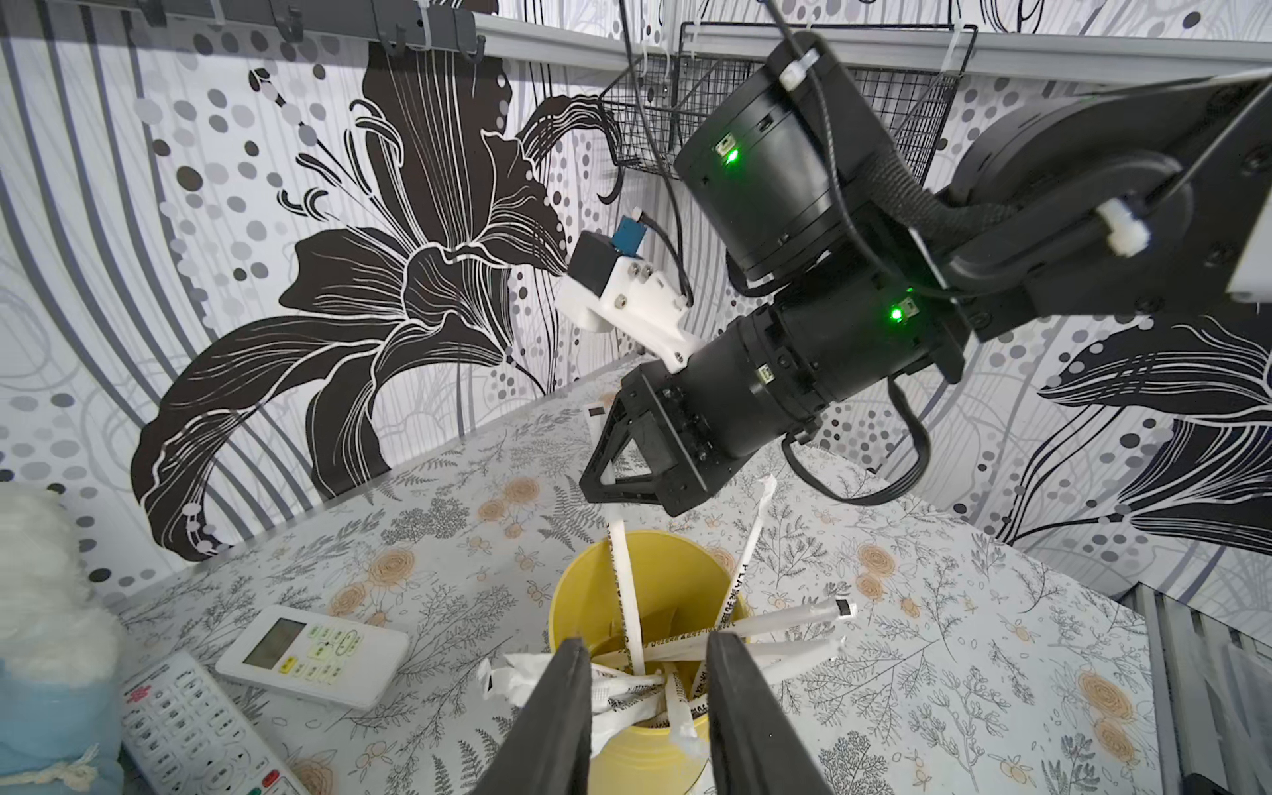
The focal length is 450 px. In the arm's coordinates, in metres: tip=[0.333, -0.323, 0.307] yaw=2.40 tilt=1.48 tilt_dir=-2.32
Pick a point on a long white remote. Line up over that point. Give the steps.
Long white remote: at (196, 749)
Where the gripper would land: below the image
Error right in the image ≈ -0.265 m
Error up in the image ≈ 0.081 m
Image right, in the arm's axes = (cos(yaw), sin(yaw)) = (cos(2.40), sin(2.40)) = (-0.737, 0.675)
Image up, in the arm's axes = (-sin(yaw), cos(yaw)) = (-0.675, -0.737)
Move = error right × image right + error up × image up = -0.265 × (-0.737, 0.675) + 0.081 × (-0.675, -0.737) = (0.141, -0.239) m
Goal = tip + move = (0.333, -0.323) + (0.141, -0.239) = (0.474, -0.562) m
Distance to move = √(0.141² + (-0.239)²) = 0.277 m
Lined up already (within 0.02 m)? 0.277 ≥ 0.02, so no
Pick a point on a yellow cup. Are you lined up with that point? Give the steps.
Yellow cup: at (682, 578)
Where the gripper would land: below the image
Error right in the image ≈ 0.045 m
Error up in the image ≈ 0.145 m
Image right, in the arm's axes = (cos(yaw), sin(yaw)) = (cos(2.40), sin(2.40)) = (-0.737, 0.675)
Image up, in the arm's axes = (-sin(yaw), cos(yaw)) = (-0.675, -0.737)
Move = error right × image right + error up × image up = 0.045 × (-0.737, 0.675) + 0.145 × (-0.675, -0.737) = (-0.131, -0.076) m
Goal = tip + move = (0.333, -0.323) + (-0.131, -0.076) = (0.202, -0.399) m
Distance to move = √((-0.131)² + (-0.076)²) = 0.151 m
Lined up (within 0.02 m)? 0.151 ≥ 0.02, so no
